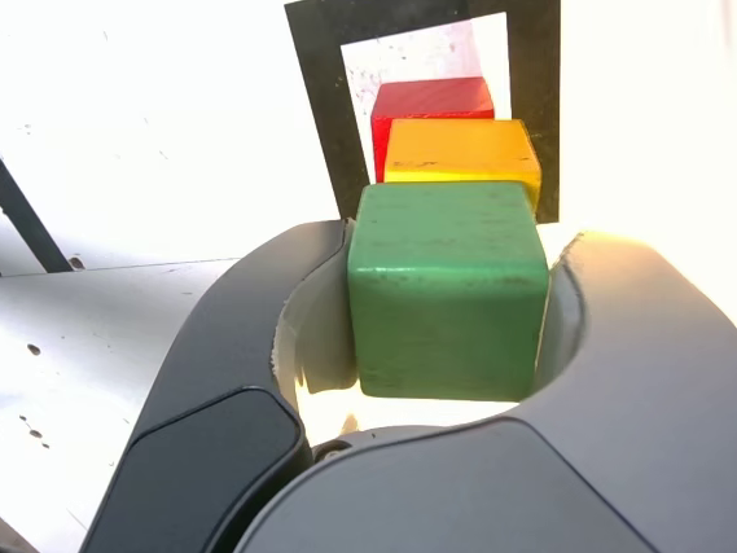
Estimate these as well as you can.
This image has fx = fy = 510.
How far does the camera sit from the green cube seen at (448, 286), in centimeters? 9.6 centimeters
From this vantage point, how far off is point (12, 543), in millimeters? 2598 millimeters
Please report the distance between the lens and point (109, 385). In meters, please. 0.354 meters
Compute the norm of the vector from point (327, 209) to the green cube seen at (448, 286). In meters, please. 0.150 meters
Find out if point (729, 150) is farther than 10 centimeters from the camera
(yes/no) Yes
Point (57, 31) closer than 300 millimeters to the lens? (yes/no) Yes
